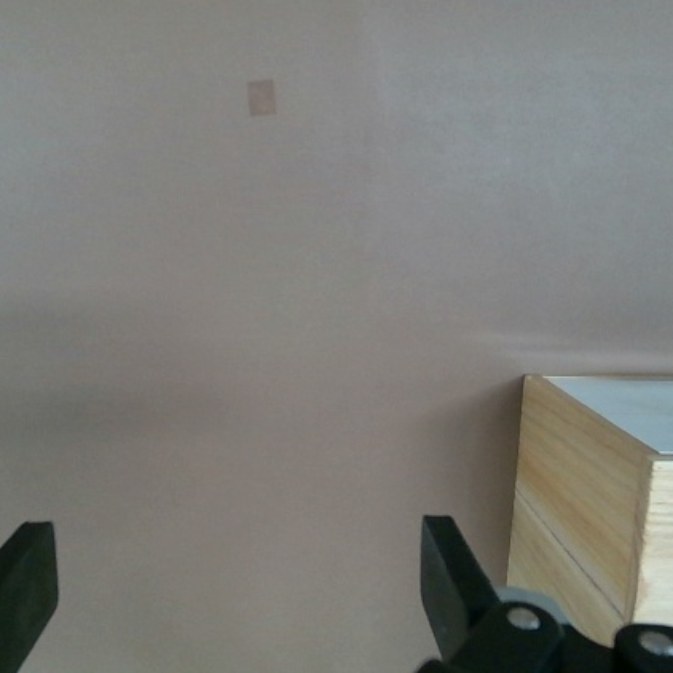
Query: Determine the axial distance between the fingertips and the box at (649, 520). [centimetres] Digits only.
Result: 21.0
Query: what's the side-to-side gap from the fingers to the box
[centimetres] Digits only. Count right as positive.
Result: 24.0
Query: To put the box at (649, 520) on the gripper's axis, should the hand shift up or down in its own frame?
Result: down
